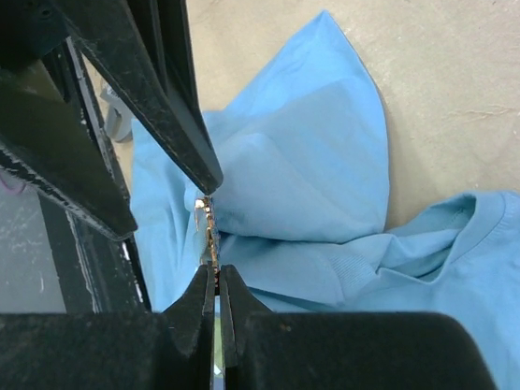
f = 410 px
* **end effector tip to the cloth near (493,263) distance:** 204mm
